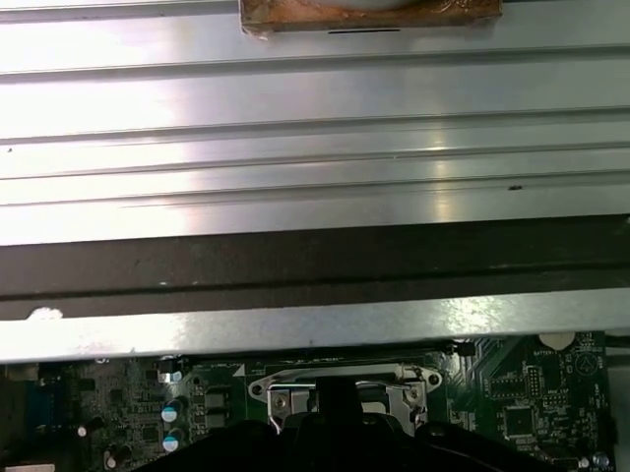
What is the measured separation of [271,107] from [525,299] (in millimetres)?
210

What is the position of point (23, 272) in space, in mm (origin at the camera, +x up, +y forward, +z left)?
(-5, 60, 45)

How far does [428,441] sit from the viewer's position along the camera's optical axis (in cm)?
9.8

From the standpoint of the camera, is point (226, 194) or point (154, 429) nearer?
point (154, 429)

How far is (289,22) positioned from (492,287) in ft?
0.72

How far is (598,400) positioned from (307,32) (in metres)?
0.27

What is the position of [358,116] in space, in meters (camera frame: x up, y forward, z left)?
(0.077, 0.242, -0.028)

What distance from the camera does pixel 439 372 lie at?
0.21 meters

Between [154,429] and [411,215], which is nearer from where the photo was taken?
[154,429]

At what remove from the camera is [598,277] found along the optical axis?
0.202ft

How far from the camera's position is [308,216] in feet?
0.81

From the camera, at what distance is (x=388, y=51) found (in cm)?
24.1

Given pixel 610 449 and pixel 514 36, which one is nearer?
pixel 610 449

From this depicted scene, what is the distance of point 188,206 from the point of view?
0.24 metres

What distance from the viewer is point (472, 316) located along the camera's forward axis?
61 millimetres

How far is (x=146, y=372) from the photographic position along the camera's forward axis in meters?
0.21

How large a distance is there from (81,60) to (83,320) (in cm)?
23.9

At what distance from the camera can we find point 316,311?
61mm

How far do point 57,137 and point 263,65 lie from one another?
0.13m

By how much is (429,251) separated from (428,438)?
0.06 m

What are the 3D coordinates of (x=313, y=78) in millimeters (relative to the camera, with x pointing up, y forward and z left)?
(100, 241, 0)
